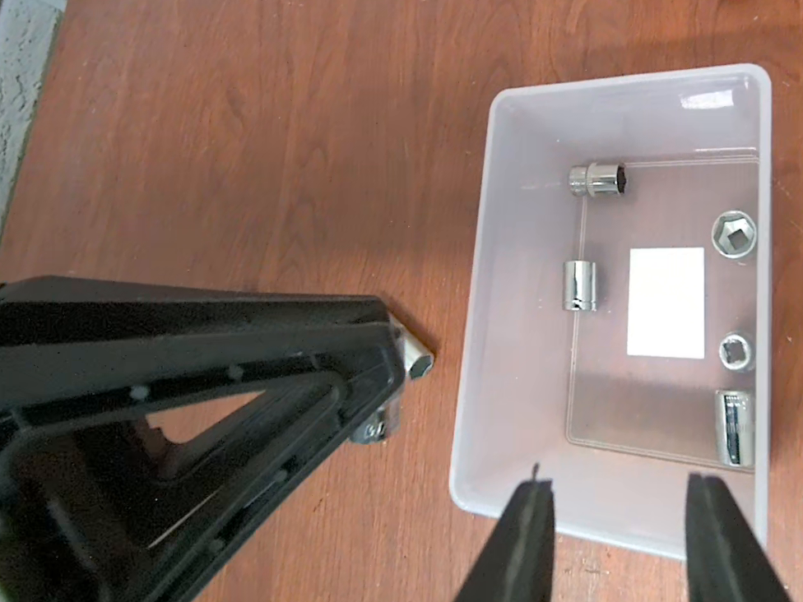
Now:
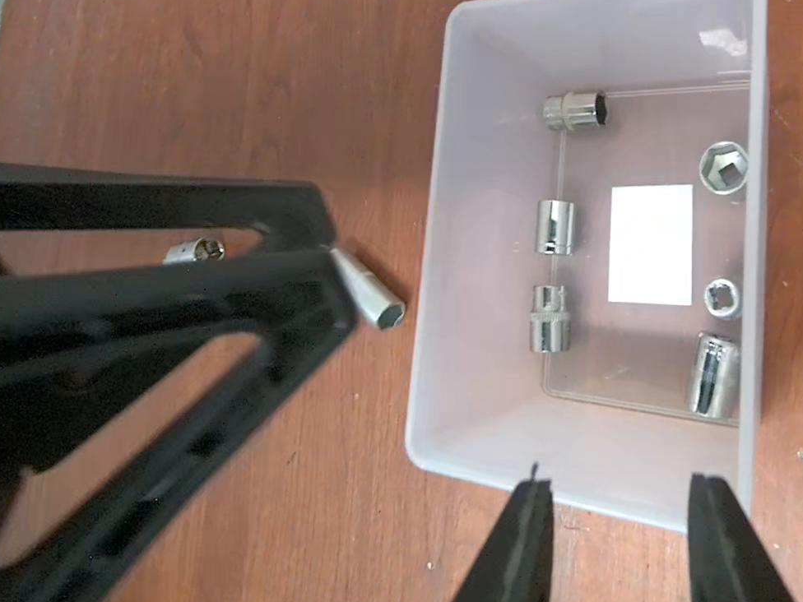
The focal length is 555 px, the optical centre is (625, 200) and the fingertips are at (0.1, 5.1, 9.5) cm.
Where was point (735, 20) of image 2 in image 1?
[744, 107]
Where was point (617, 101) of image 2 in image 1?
[635, 171]
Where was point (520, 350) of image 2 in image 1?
[544, 400]
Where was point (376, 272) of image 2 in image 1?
[406, 324]
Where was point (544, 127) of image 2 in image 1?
[568, 194]
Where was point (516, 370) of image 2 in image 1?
[541, 418]
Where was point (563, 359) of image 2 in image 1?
[585, 409]
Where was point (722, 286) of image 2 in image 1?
[735, 341]
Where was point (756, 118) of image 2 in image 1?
[764, 191]
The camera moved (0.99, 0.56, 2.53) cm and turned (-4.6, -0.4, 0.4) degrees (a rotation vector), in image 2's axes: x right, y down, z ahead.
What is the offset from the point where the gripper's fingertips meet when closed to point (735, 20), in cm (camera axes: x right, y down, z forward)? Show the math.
Same point in image 1: (744, 107)
Lens distortion: small
Without the rotation = (744, 107) rotated by (4.6, 0.4, -0.4) degrees = (749, 59)
Disparity in y = 59 - 20 = 39 px
Pixels from centre = 59 - 200 = -141 px
Depth = (focal length × move down - pixels from centre × move ahead) / disparity = (555 × 0.56 - (-141) × 2.53) / 39 = (310.8 - (-356.73)) / 39 = 667.53 / 39 = 17.1 cm
Right of the camera ≈ 3.4 cm
Down from the camera ≈ -5.2 cm
Offset = (right, down, depth) - fingertips = (3.4, -5.2, 17.1) - (0.1, 5.1, 9.5) = (3.3, -10.3, 7.6) cm
Between the fingers? no
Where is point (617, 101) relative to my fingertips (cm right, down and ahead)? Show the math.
Same point in image 1: (635, 171)
Lens distortion: small, but non-square pixels can throw off triangulation
Depth by eye ≈ 24.2 cm
Right of the camera ≈ -0.4 cm
Down from the camera ≈ -4.0 cm
Offset = (right, down, depth) - fingertips = (-0.4, -4.0, 24.2) - (0.1, 5.1, 9.5) = (-0.5, -9.1, 14.7) cm
Between the fingers? no
